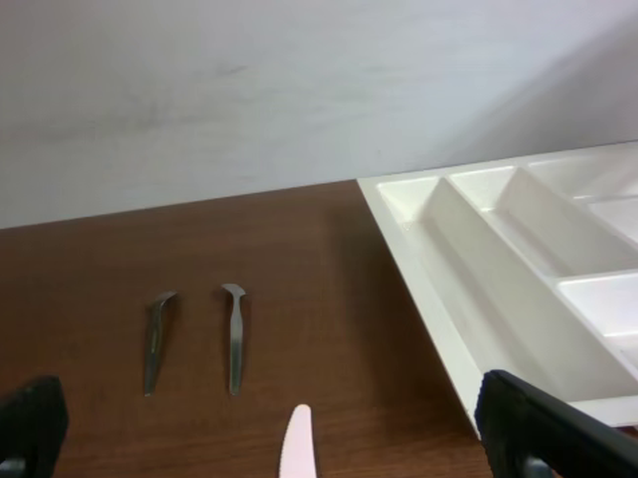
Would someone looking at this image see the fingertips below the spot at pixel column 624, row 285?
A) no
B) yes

B

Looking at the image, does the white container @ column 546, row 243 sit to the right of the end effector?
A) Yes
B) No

A

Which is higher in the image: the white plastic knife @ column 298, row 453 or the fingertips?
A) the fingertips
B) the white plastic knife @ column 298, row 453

A

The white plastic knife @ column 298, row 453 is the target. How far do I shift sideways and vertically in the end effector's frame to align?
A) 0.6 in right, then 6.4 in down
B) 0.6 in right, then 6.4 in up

A

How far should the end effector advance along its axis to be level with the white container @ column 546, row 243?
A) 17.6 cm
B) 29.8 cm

B

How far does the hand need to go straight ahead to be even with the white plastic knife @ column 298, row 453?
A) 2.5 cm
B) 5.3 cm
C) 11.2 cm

C

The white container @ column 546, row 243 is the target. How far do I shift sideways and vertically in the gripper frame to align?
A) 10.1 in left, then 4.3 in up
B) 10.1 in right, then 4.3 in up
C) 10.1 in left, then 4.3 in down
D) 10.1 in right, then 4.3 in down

D

